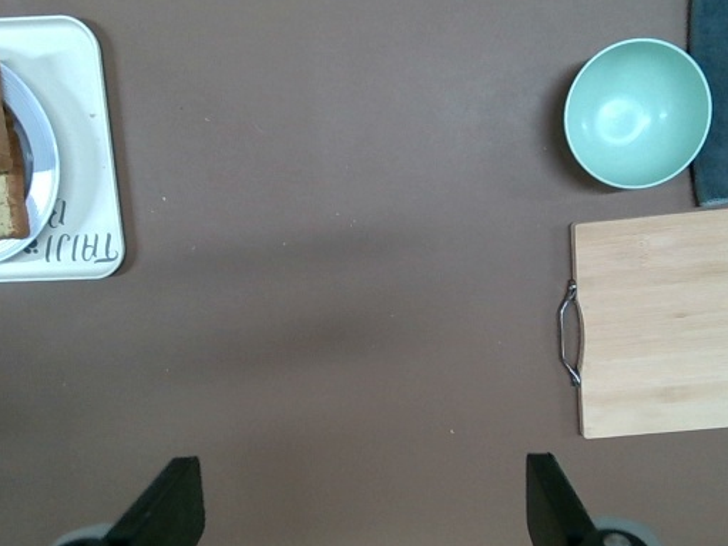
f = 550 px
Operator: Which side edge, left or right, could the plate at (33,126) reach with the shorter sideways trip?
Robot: Left.
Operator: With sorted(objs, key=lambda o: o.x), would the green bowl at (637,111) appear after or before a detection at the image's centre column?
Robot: After.
